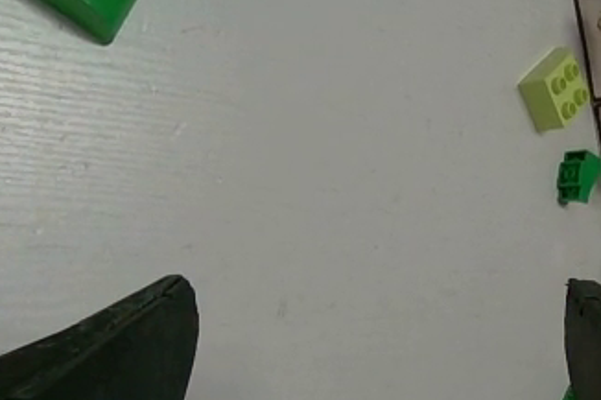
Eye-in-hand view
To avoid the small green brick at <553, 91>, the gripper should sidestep left.
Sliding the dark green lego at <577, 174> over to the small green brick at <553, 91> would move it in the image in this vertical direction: up.
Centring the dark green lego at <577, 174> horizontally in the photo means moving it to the left.
